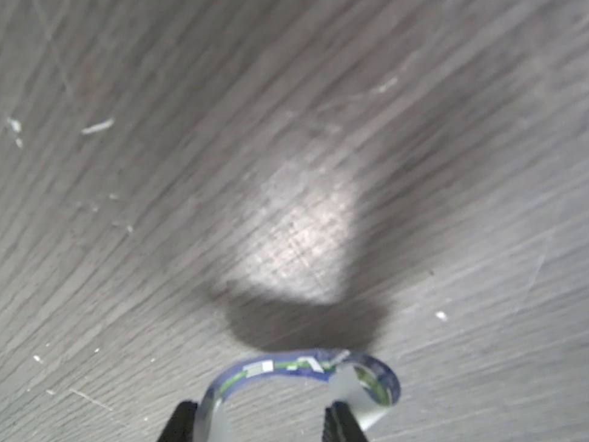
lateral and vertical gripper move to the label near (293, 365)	0.5 centimetres to the right; 0.4 centimetres up
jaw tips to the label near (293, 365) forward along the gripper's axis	1.1 centimetres
